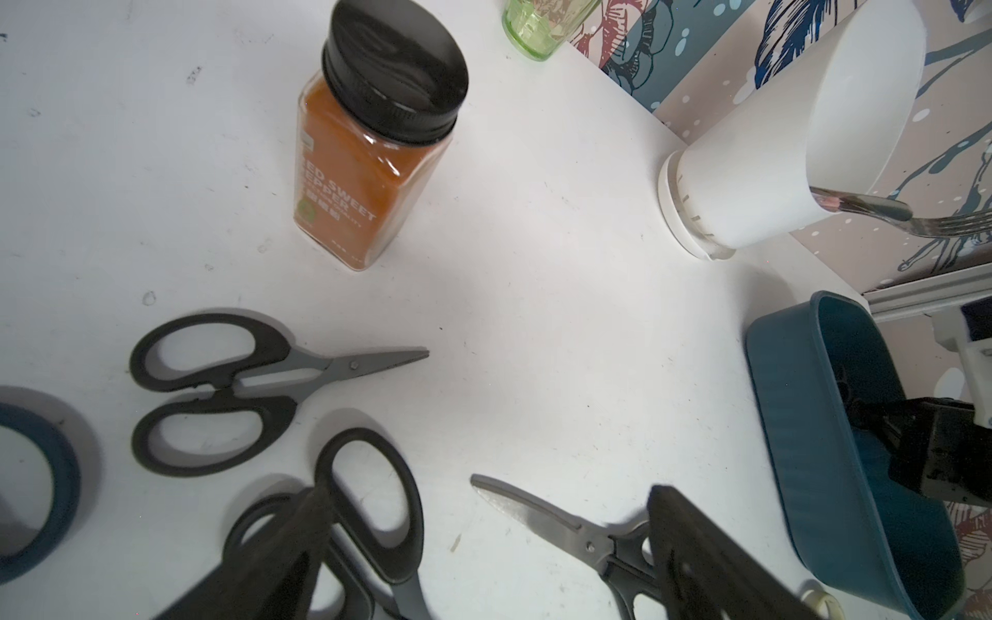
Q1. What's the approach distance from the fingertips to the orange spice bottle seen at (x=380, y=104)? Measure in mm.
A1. 51mm

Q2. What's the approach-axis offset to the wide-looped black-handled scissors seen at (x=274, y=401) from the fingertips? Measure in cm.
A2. 5.3cm

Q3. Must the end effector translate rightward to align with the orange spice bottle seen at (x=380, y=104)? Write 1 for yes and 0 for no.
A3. 0

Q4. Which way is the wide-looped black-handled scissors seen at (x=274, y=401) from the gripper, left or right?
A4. left

